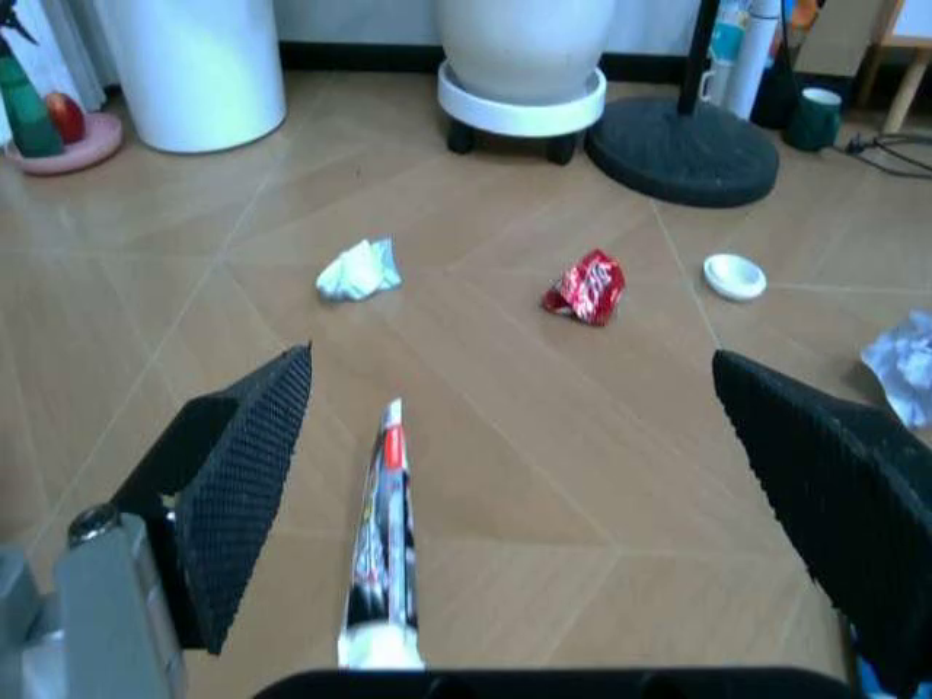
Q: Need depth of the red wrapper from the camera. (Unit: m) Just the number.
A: 0.689
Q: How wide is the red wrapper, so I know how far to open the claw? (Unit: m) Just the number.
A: 0.083
